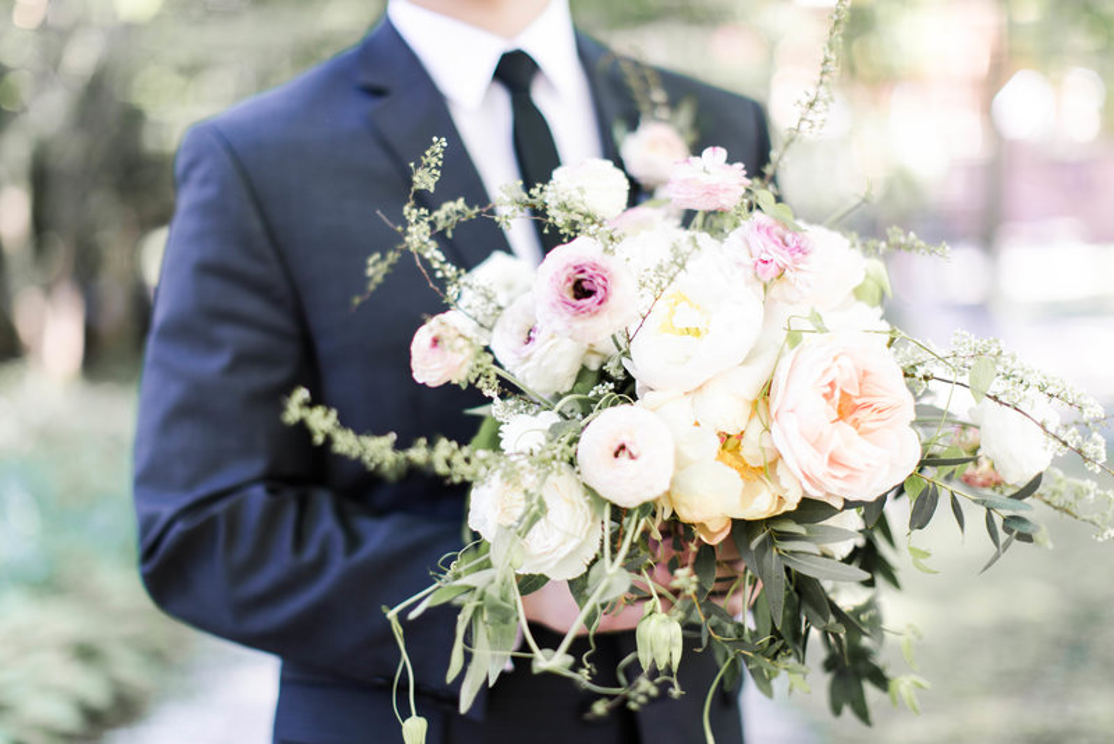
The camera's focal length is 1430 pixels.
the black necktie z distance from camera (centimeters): 104.0
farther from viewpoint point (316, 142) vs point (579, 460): point (316, 142)
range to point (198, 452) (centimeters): 96.1
